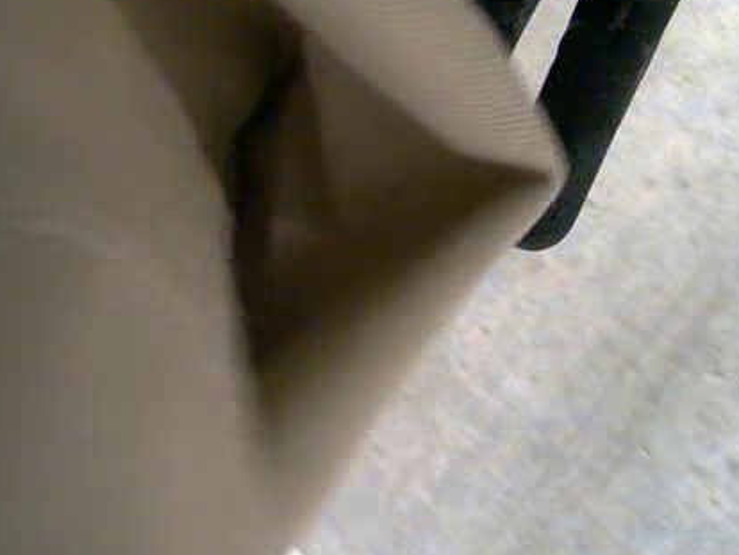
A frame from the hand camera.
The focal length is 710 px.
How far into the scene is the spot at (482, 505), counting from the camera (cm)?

roughly 71.4 cm

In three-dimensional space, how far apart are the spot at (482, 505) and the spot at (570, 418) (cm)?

roughly 12.1 cm

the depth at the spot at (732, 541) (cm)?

roughly 61.9 cm

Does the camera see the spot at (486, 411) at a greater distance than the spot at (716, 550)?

yes

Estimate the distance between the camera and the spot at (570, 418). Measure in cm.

roughly 69.6 cm

